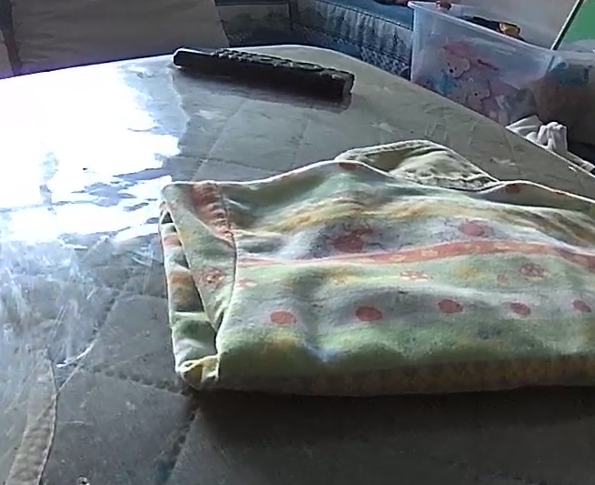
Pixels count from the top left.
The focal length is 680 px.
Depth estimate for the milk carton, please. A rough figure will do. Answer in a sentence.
I can't answer that: there isn't a milk carton in the photo.
how far away is the point at (435, 50) from the camera in this shot
A rough figure will do. Tell me briefly.
About 1.67 m from the camera.
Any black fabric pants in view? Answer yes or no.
No.
Find the depth of the point at (138, 191). A rough figure will do. Answer in a sentence.
I'd estimate 0.39 m.
Give a pixel on a black remote, and its distance along the optical axis in m.
(264, 71), 0.62 m
What is the distance between the camera and the plastic toy box? A rough figure will do. Answer in a sentence.
It's about 1.55 m away.
